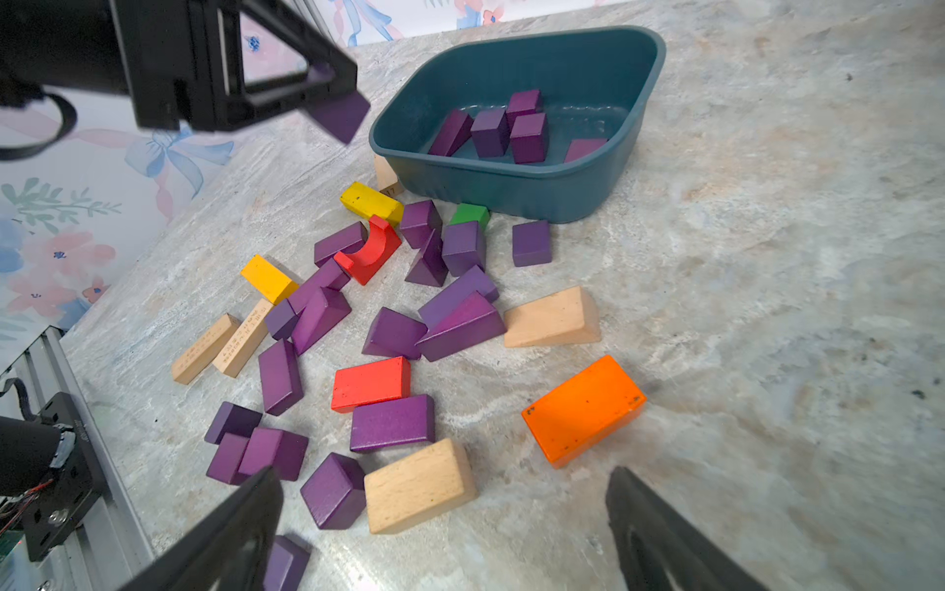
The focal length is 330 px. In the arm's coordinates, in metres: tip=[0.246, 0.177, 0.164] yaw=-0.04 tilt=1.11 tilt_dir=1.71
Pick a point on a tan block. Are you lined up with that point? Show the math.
Tan block: at (425, 485)
Going straight down, the gripper lands at: (531, 520)
Error right in the picture ≈ -0.062 m
Error up in the picture ≈ 0.018 m
Picture right, in the arm's axes = (cos(yaw), sin(yaw)) = (cos(-0.04), sin(-0.04)) = (0.999, -0.040)
Picture up, in the arm's axes = (-sin(yaw), cos(yaw)) = (0.040, 0.999)
Move = error right · picture right + error up · picture up = -0.062 · (0.999, -0.040) + 0.018 · (0.040, 0.999) = (-0.061, 0.020) m
New position = tip + move = (0.246, 0.177) + (-0.061, 0.020) = (0.185, 0.197) m
Distance to move = √((-0.061)² + 0.020²) = 0.064 m
Lined up (within 0.02 m)? 0.064 ≥ 0.02, so no
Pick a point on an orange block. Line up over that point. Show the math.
Orange block: at (598, 401)
Going straight down, the gripper lands at: (531, 520)
Error right in the picture ≈ 0.053 m
Error up in the picture ≈ 0.056 m
Picture right, in the arm's axes = (cos(yaw), sin(yaw)) = (cos(-0.04), sin(-0.04)) = (0.999, -0.040)
Picture up, in the arm's axes = (-sin(yaw), cos(yaw)) = (0.040, 0.999)
Move = error right · picture right + error up · picture up = 0.053 · (0.999, -0.040) + 0.056 · (0.040, 0.999) = (0.055, 0.054) m
New position = tip + move = (0.246, 0.177) + (0.055, 0.054) = (0.301, 0.231) m
Distance to move = √(0.055² + 0.054²) = 0.077 m
Already lined up (within 0.02 m)? 0.077 ≥ 0.02, so no
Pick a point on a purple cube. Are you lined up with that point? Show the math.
Purple cube: at (389, 423)
Going straight down, the gripper lands at: (531, 520)
Error right in the picture ≈ -0.099 m
Error up in the picture ≈ 0.060 m
Picture right, in the arm's axes = (cos(yaw), sin(yaw)) = (cos(-0.04), sin(-0.04)) = (0.999, -0.040)
Picture up, in the arm's axes = (-sin(yaw), cos(yaw)) = (0.040, 0.999)
Move = error right · picture right + error up · picture up = -0.099 · (0.999, -0.040) + 0.060 · (0.040, 0.999) = (-0.097, 0.064) m
New position = tip + move = (0.246, 0.177) + (-0.097, 0.064) = (0.149, 0.241) m
Distance to move = √((-0.097)² + 0.064²) = 0.116 m
Lined up (within 0.02 m)? 0.116 ≥ 0.02, so no
